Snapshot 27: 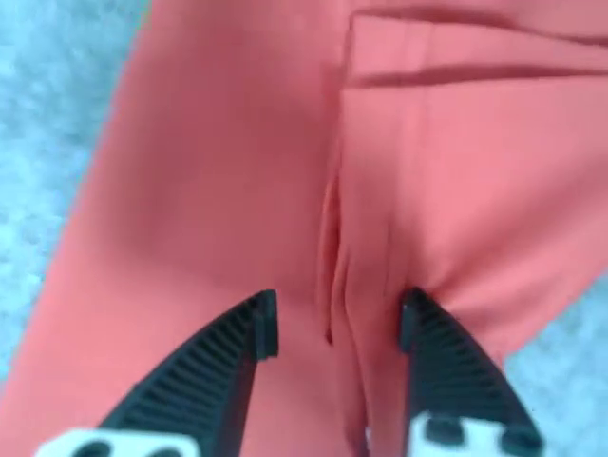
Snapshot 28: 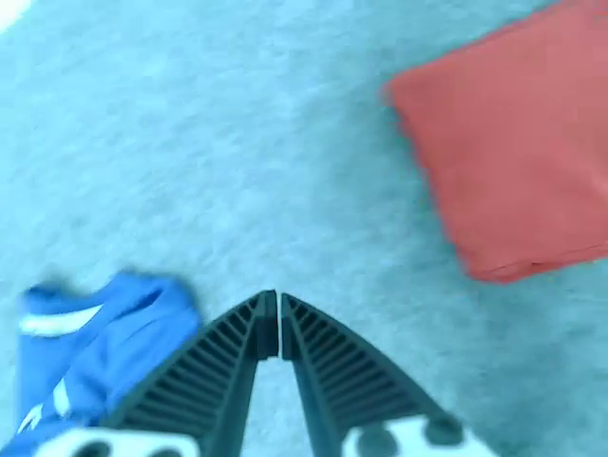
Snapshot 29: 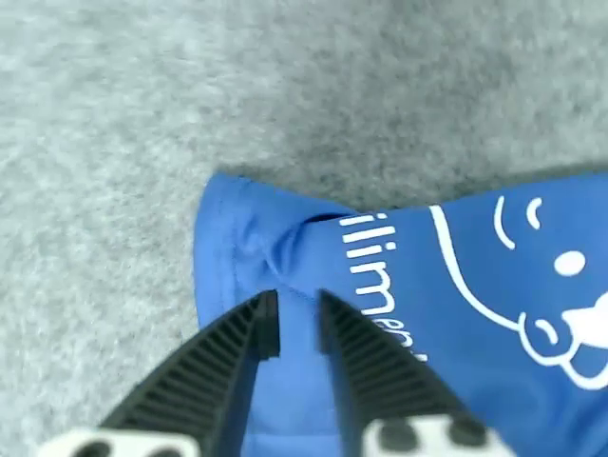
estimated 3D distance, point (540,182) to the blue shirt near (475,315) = 6 cm
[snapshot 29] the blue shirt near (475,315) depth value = 17 cm
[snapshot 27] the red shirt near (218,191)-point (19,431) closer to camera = the red shirt near (218,191)
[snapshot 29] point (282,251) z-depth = 17 cm
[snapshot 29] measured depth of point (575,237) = 17 cm
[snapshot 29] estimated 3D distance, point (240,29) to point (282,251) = 9 cm
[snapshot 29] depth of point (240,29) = 17 cm
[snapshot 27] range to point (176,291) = 13 cm
